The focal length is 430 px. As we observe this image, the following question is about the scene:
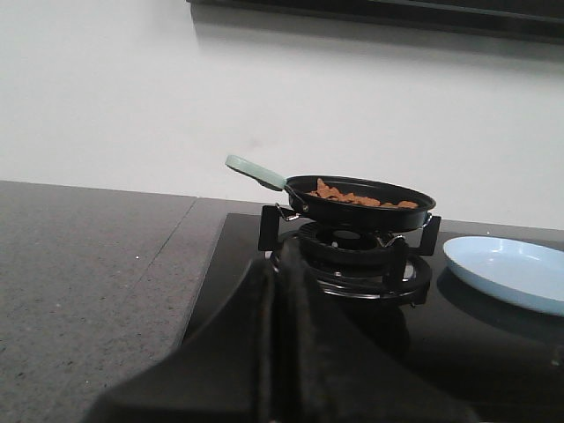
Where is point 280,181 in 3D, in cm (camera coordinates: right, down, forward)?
(-0.2, -1.0, 41.5)

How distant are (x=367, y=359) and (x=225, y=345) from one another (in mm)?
23

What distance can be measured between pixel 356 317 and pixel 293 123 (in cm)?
42.2

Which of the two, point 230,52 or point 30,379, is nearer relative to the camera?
point 30,379

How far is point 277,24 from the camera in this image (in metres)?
0.689

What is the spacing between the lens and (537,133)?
0.742m

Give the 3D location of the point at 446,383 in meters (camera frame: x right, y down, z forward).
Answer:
(0.110, 0.129, 0.293)

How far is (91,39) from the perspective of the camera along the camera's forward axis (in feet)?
2.251

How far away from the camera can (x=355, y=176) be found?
0.750 metres

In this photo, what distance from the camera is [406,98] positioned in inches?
28.40

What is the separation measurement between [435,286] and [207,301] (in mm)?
237

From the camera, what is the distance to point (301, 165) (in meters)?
0.744

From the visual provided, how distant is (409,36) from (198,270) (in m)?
0.506

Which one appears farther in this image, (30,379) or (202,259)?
(202,259)

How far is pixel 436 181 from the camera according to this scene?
75.7 centimetres

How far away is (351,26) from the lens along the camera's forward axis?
0.693m

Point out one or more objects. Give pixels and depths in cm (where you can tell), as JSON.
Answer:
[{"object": "pale green pan handle", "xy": [256, 172], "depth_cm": 40.1}, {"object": "black frying pan", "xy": [359, 203]}]
